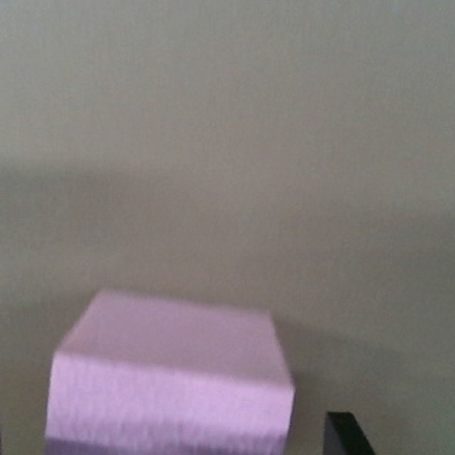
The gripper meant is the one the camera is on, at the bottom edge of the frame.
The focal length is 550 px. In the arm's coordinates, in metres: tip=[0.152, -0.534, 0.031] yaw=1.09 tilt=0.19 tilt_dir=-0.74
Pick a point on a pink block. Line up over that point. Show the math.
Pink block: at (167, 440)
Where the gripper would land: (163, 439)
Offset right in the picture ≈ 0.005 m
Offset up in the picture ≈ 0.022 m
Picture right, in the arm's axes = (cos(yaw), sin(yaw)) = (cos(1.09), sin(1.09)) = (0.462, 0.887)
Picture up, in the arm's axes = (-sin(yaw), cos(yaw)) = (-0.887, 0.462)
Move = offset right × picture right + offset up × picture up = 0.005 × (0.462, 0.887) + 0.022 × (-0.887, 0.462) = (-0.017, 0.015) m
Target = tip + move = (0.152, -0.534) + (-0.017, 0.015) = (0.135, -0.519) m
Distance to move = √((-0.017)² + 0.015²) = 0.023 m
Lined up already (within 0.02 m)? 0.023 ≥ 0.02, so no
